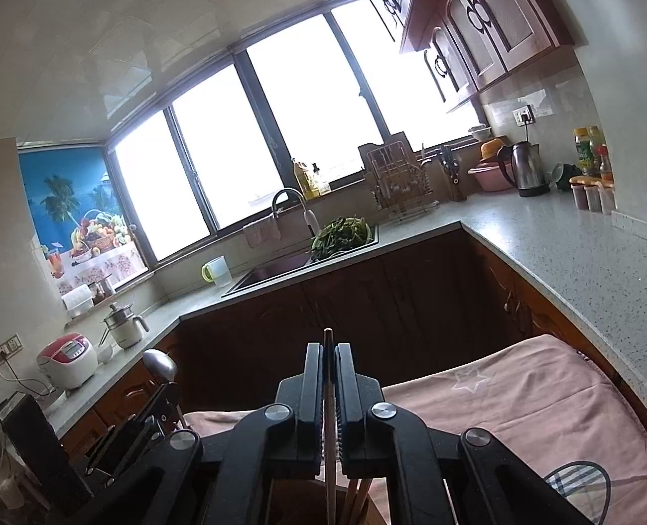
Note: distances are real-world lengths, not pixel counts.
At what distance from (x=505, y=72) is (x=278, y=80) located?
1485 mm

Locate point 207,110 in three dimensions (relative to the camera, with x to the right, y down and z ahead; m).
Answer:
(-0.817, -1.078, 1.870)

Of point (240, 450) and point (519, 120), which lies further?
point (519, 120)

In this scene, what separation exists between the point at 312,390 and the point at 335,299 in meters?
1.21

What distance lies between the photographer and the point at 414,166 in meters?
1.43

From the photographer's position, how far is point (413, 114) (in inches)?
66.04

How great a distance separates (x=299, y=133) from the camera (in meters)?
1.83

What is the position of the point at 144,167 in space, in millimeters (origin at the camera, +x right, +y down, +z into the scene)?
(-1407, -756, 2046)

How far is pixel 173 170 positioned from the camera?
202.1 cm

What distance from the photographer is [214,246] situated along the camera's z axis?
6.366 feet

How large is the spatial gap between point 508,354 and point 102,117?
2615 mm

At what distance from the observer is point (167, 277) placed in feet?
6.89

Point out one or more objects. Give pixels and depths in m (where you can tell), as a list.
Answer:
- brown chopstick [328,409]
- pink cloth [518,394]: 0.344 m

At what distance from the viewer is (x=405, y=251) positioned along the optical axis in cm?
117.8

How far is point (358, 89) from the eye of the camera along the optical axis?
66.69 inches

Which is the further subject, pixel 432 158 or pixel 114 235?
pixel 114 235

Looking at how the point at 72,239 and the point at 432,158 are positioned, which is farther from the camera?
the point at 72,239

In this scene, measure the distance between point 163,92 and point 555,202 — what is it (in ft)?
8.12
